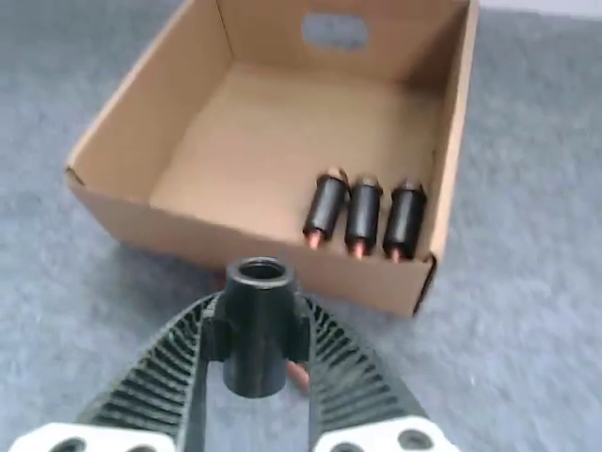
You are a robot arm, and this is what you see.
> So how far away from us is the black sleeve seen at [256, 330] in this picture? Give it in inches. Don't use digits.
four inches
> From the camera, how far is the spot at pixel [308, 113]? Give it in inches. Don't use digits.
twelve inches
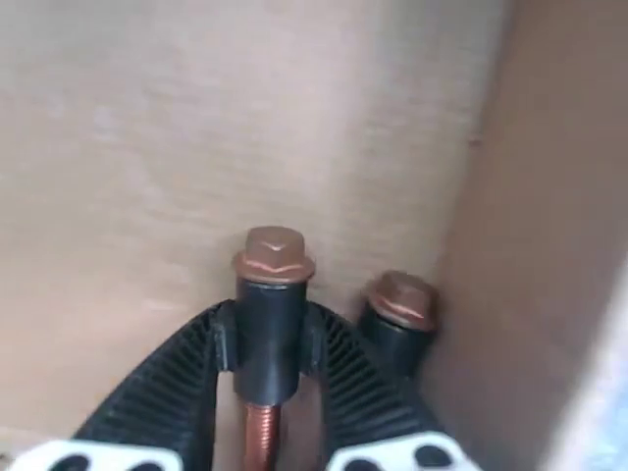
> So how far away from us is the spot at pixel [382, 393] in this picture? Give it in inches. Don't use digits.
four inches
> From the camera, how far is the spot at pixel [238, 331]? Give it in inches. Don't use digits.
five inches
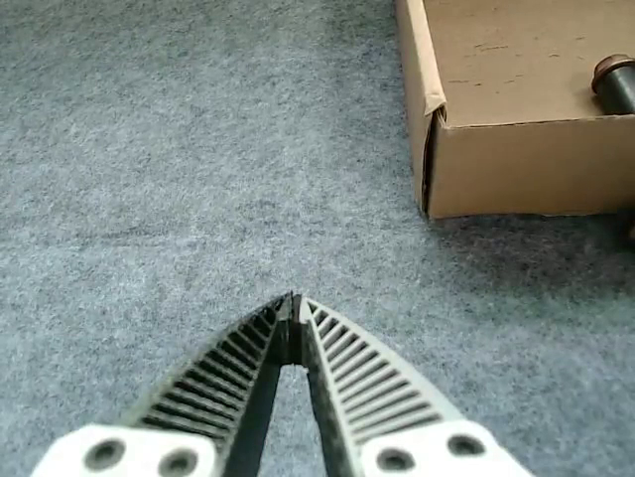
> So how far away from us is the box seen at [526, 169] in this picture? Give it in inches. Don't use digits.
six inches
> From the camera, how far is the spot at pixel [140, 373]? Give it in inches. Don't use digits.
seven inches
